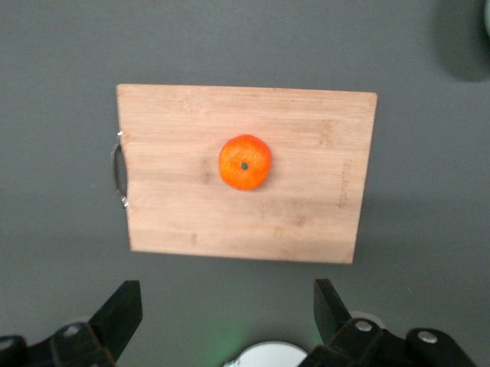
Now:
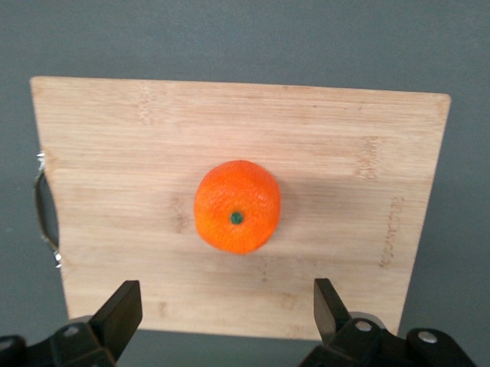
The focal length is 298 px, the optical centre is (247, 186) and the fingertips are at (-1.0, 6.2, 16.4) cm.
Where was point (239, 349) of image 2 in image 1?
[245, 269]
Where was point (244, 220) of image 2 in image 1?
[248, 167]
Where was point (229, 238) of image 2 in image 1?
[239, 178]
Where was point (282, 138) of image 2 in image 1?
[272, 121]
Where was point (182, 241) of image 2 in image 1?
[208, 190]
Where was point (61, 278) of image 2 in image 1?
[127, 217]
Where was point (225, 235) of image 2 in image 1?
[237, 177]
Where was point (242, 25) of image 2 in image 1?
[247, 51]
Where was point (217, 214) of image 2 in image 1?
[233, 163]
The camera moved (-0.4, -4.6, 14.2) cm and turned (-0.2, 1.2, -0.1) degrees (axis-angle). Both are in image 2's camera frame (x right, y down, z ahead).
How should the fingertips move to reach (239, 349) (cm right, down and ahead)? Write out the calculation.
Same point in image 1: (245, 269)
Lens distortion: small
Corrected for the turn = (245, 269) rotated by (0.2, -1.2, 0.1) degrees = (239, 268)
Shift in y = 268 - 349 = -81 px
Pixels from centre = 268 - 186 = 82 px
Depth = (focal length × move down - pixels from centre × move ahead) / shift = (298 × (-4.6) - 82 × 14.2) / (-81) = (-1370.8 - 1164.4) / (-81) = -2535.2 / (-81) = 31.3 cm
Right of the camera = (x - centre x) × depth / focal length = (239 - 247) × 31.3 / 298 = -0.8 cm
Down from the camera = (y - centre y) × depth / focal length = (349 - 186) × 31.3 / 298 = 17.1 cm
Offset = (right, down, depth) - fingertips = (-0.8, 17.1, 31.3) - (-1.0, 6.2, 16.4) = (0.2, 10.9, 14.9) cm
Would the fingertips close on that exact spot? no
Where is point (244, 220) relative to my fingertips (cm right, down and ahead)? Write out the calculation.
Same point in image 1: (248, 167)
Lens distortion: small
Corrected for the turn = (248, 167) rotated by (0.2, -1.2, 0.1) degrees = (242, 166)
Shift in y = 166 - 220 = -54 px
Pixels from centre = 166 - 186 = -20 px
Depth = (focal length × move down - pixels from centre × move ahead) / shift = (298 × (-4.6) - (-20) × 14.2) / (-54) = (-1370.8 - (-284)) / (-54) = -1086.8 / (-54) = 20.1 cm
Right of the camera = (x - centre x) × depth / focal length = (244 - 247) × 20.1 / 298 = -0.2 cm
Down from the camera = (y - centre y) × depth / focal length = (220 - 186) × 20.1 / 298 = 2.3 cm
Offset = (right, down, depth) - fingertips = (-0.2, 2.3, 20.1) - (-1.0, 6.2, 16.4) = (0.8, -3.9, 3.7) cm
Would the fingertips close on that exact spot? no
